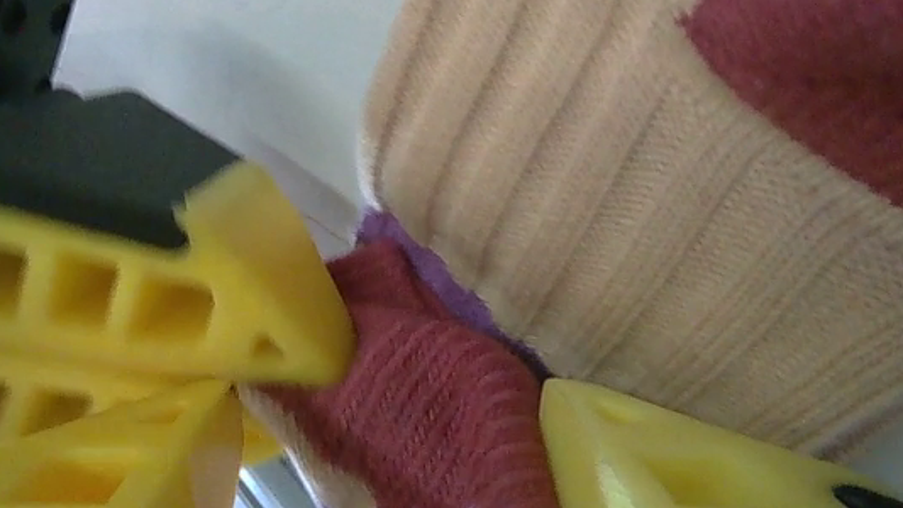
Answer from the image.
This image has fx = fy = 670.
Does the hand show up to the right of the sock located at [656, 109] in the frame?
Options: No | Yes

No

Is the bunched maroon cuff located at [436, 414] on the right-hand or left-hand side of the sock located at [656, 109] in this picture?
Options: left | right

left

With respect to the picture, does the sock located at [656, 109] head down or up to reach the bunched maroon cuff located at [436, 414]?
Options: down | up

down

